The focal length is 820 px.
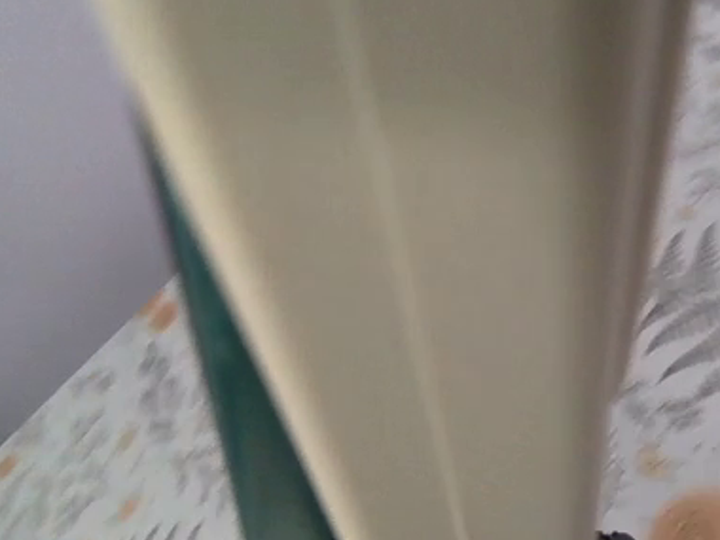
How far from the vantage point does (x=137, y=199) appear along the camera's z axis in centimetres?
72.8

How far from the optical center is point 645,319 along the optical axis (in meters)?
0.40

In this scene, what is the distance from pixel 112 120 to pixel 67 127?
0.03 metres

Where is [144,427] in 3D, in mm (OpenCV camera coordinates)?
(-146, 111, 609)

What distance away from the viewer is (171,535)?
1.737 feet

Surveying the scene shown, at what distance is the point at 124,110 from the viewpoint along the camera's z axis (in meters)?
0.69

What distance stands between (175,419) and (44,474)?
0.412ft

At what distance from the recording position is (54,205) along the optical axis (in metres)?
0.70

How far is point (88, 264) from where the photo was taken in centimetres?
73.7

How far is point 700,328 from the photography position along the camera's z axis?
1.244 feet

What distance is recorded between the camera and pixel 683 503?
1.105 ft

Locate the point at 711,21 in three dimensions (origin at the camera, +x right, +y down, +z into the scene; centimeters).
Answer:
(22.6, -16.2, 49.7)

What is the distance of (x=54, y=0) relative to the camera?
2.088 feet

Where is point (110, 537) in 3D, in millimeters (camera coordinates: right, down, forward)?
(-157, 173, 563)
